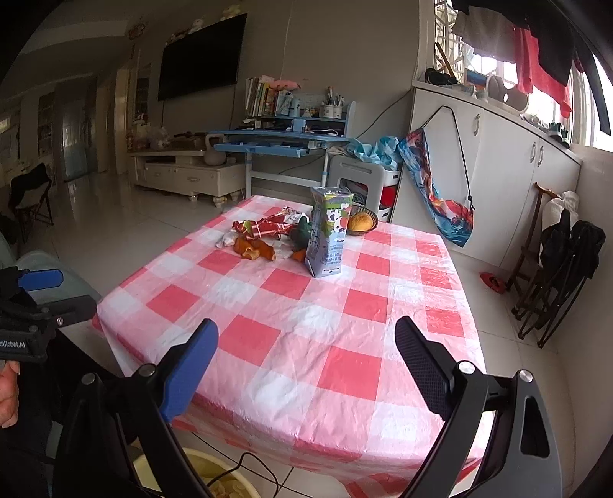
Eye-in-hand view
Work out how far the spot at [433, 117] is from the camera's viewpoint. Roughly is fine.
96 centimetres

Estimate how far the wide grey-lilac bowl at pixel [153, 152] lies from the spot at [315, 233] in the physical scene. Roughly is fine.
wide grey-lilac bowl not found

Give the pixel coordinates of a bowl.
[362, 222]

